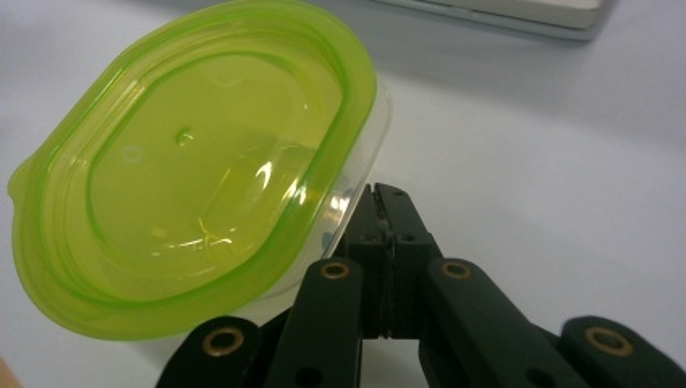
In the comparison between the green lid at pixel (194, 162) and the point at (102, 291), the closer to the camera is the point at (102, 291).
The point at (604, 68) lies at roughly 148 mm from the camera.
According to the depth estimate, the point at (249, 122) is 174 mm from the camera.
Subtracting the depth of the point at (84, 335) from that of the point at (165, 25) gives 71 mm.
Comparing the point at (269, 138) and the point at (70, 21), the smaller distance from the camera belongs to the point at (269, 138).
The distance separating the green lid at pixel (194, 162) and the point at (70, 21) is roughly 190 mm.
